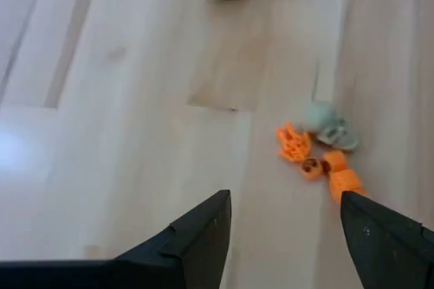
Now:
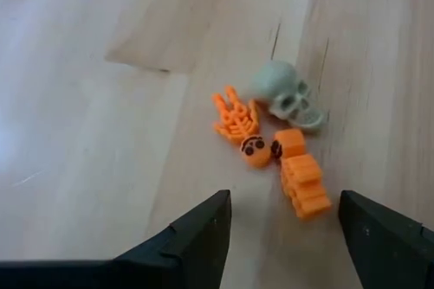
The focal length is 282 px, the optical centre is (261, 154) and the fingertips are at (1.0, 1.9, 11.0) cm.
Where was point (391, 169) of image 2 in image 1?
[410, 178]
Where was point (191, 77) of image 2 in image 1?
[254, 114]
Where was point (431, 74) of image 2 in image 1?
out of view
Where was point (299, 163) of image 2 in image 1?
[344, 175]
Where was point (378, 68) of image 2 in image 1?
[395, 100]
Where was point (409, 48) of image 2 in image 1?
[418, 83]
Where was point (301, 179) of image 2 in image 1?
[347, 187]
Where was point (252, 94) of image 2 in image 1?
[306, 128]
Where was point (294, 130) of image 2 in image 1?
[338, 151]
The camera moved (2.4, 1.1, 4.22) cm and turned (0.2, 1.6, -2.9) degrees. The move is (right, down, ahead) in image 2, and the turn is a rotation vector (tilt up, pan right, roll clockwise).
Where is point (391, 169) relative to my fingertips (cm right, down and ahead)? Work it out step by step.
In image 1: (410, 178)
Lens distortion: small, but the point shifts too little to triangulate reliably
Depth ≈ 11.3 cm
Right of the camera = (x - centre x) · depth / focal length = (391 - 261) · 11.3 / 282 = 5.2 cm
Down from the camera = (y - centre y) · depth / focal length = (169 - 154) · 11.3 / 282 = 0.6 cm
Offset = (right, down, depth) - fingertips = (5.2, 0.6, 11.3) - (1.0, 1.9, 11.0) = (4.2, -1.3, 0.3) cm
Is that point where the fingertips would close? maybe
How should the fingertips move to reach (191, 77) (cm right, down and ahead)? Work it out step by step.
In image 1: (254, 114)
Lens distortion: small
Without the rotation = (254, 114) rotated by (-0.2, -1.6, 2.9) degrees = (248, 114)
Disparity in x = 248 - 191 = 57 px
Pixels from centre = 248 - 261 = -13 px
Depth = (focal length · move right - pixels from centre · move ahead) / disparity = (282 · 2.4 - (-13) · 4.22) / 57 = (676.8 - (-54.86)) / 57 = 731.66 / 57 = 12.8 cm
Right of the camera = (x - centre x) · depth / focal length = (191 - 261) · 12.8 / 282 = -3.2 cm
Down from the camera = (y - centre y) · depth / focal length = (77 - 154) · 12.8 / 282 = -3.5 cm
Offset = (right, down, depth) - fingertips = (-3.2, -3.5, 12.8) - (1.0, 1.9, 11.0) = (-4.2, -5.4, 1.8) cm
Is that point where the fingertips would close? no
